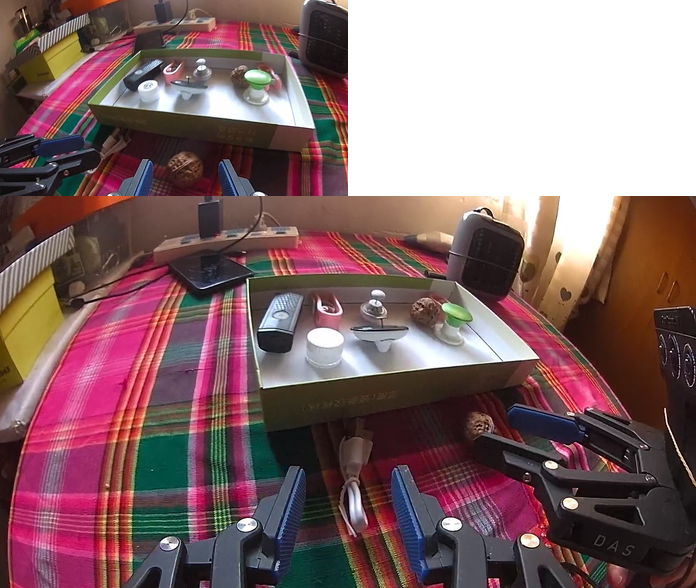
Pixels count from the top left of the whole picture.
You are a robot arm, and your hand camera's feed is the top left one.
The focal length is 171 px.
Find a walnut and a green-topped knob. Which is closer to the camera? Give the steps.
Walnut: pixel (185, 168), depth ≈ 12.7 cm
Green-topped knob: pixel (257, 82), depth ≈ 17.5 cm
Compare the depths: 12.7 < 17.5
Closer to the camera: walnut
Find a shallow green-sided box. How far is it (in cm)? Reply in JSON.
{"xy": [240, 133], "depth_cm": 14.3}
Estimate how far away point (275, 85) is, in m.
0.202
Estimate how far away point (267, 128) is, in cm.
13.0
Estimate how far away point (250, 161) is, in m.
0.145
